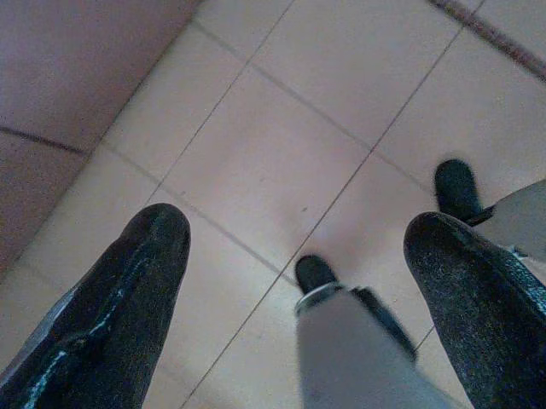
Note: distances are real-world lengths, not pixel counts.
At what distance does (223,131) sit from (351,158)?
0.820 feet

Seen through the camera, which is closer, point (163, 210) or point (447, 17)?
point (163, 210)

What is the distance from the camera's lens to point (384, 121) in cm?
65.7

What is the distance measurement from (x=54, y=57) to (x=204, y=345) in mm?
545

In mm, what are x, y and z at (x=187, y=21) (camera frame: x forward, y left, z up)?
(647, 166, 341)

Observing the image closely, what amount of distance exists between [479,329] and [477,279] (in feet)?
0.034

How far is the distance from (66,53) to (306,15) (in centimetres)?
41.8

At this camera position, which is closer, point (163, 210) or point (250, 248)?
point (163, 210)

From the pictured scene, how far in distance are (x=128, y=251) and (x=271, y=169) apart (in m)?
0.600

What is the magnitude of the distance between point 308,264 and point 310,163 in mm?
192

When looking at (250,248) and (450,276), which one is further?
(250,248)

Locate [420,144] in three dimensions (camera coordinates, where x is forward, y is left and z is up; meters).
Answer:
(0.659, -0.274, 0.113)

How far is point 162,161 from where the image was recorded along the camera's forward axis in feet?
2.237

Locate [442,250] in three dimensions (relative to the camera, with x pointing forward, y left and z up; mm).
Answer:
(83, -40, -11)

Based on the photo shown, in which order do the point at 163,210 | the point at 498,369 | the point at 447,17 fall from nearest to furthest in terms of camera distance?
the point at 498,369 → the point at 163,210 → the point at 447,17

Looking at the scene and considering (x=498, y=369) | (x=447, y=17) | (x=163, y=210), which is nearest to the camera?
(x=498, y=369)

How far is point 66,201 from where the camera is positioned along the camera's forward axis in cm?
69.1

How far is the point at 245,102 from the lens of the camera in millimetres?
666

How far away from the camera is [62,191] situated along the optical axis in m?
0.631

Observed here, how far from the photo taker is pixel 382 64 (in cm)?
64.7

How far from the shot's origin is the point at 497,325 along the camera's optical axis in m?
0.065

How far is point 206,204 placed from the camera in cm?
67.8

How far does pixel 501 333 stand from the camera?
6.4cm
